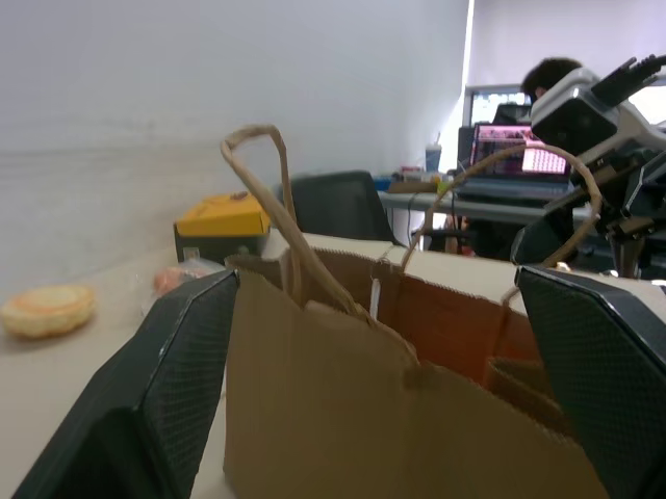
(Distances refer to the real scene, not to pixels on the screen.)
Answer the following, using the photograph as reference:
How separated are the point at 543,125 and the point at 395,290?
14.9 centimetres

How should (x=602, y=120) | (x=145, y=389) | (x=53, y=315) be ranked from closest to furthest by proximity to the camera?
1. (x=145, y=389)
2. (x=602, y=120)
3. (x=53, y=315)

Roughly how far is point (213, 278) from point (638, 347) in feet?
0.26

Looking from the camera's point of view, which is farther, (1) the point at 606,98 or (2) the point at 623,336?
(1) the point at 606,98

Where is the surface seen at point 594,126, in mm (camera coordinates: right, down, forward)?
(163, -78, 258)

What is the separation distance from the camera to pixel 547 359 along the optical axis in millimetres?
91

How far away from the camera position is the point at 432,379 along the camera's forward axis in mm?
146

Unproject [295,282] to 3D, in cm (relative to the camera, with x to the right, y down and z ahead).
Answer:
(-2.2, 1.7, 21.7)

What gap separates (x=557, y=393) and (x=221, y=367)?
0.236ft

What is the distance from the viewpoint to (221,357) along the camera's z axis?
84 millimetres

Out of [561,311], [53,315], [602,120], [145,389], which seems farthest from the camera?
[53,315]

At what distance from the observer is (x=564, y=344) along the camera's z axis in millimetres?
82

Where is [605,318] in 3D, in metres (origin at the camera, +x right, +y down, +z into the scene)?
(0.046, 0.012, 0.069)

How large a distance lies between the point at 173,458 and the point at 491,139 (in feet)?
3.99

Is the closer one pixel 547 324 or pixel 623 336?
pixel 623 336

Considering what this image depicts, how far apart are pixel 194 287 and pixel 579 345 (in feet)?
0.25

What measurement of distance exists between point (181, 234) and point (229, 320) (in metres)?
0.74

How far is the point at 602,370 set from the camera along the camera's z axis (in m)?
0.07

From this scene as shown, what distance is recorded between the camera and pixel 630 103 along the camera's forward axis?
26.0 cm

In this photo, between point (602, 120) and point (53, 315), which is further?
point (53, 315)

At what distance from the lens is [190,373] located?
0.226ft

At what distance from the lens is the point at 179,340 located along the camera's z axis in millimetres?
66

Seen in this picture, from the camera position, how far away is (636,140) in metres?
0.26
